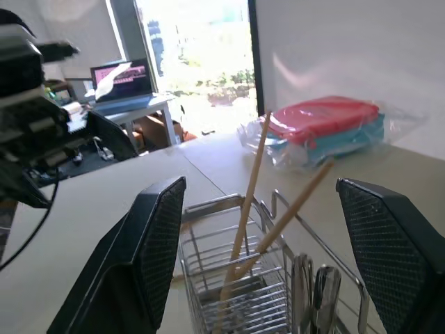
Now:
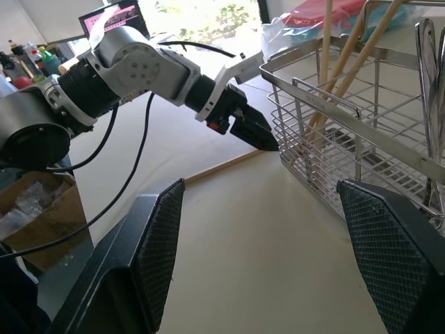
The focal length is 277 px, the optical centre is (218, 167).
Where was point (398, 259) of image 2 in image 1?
on the gripper
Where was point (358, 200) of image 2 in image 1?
on the gripper
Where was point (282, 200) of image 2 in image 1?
out of view
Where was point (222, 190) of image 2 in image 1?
hidden
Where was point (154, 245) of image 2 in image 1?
on the gripper
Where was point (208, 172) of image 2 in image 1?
hidden
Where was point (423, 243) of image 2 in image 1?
on the gripper
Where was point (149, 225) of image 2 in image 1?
on the gripper
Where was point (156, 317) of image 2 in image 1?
on the gripper
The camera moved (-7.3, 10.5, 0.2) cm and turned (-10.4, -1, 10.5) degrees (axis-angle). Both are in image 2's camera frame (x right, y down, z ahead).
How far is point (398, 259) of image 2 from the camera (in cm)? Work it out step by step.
Match in image 1: it moves with the camera, so can't triangulate
Estimated depth: about 6.6 cm
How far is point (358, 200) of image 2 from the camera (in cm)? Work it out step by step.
Match in image 1: it moves with the camera, so can't triangulate
Estimated depth: about 8.7 cm
